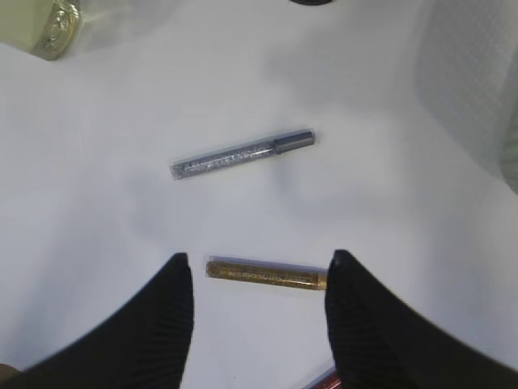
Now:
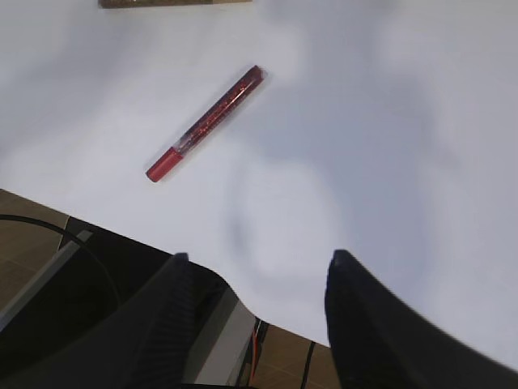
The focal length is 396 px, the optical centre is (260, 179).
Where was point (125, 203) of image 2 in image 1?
out of view
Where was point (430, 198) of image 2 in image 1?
out of view
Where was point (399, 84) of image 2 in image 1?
out of view
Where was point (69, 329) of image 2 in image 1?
out of view
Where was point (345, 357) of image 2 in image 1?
on the gripper
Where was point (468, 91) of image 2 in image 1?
out of view
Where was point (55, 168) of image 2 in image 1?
out of view
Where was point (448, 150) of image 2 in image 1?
out of view
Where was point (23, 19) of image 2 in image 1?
[133, 270]
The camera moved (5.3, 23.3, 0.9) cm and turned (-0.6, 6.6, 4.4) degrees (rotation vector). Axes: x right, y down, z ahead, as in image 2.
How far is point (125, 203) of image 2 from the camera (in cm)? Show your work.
Match in image 1: out of view, so can't triangulate
Depth ≈ 34.9 cm
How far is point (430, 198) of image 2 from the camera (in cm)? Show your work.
Match in image 1: out of view, so can't triangulate
Depth ≈ 32.9 cm
